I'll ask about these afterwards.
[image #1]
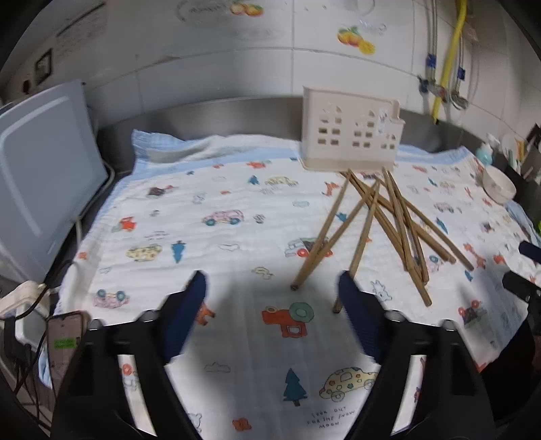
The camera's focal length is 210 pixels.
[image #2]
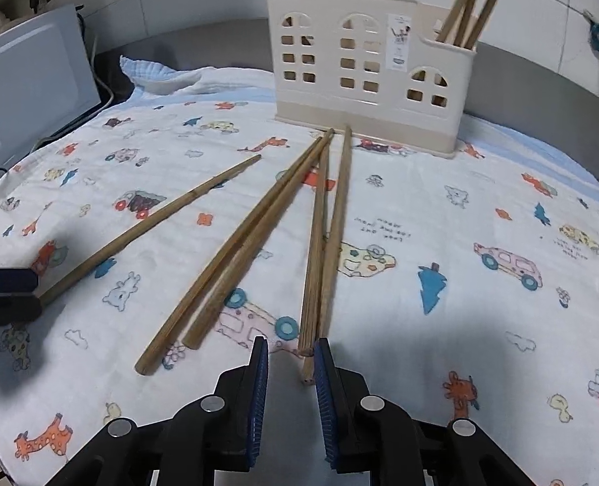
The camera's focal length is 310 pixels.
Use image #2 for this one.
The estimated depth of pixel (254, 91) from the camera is 37.9 cm.
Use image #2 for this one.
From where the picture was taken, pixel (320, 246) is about 17.6 cm away.
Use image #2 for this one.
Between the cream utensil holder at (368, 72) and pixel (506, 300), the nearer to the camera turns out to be pixel (506, 300).
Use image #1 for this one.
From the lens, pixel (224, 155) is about 39.6 cm away.
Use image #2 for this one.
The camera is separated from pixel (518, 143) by 29.3 cm.
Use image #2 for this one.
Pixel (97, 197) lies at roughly 23.4 cm from the camera.
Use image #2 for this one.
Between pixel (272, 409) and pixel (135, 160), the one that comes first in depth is pixel (272, 409).
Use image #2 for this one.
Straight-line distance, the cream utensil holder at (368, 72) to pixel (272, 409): 26.1 cm.
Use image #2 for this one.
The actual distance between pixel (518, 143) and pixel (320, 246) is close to 31.4 cm.
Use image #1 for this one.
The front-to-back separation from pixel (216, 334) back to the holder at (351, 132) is 15.4 cm.
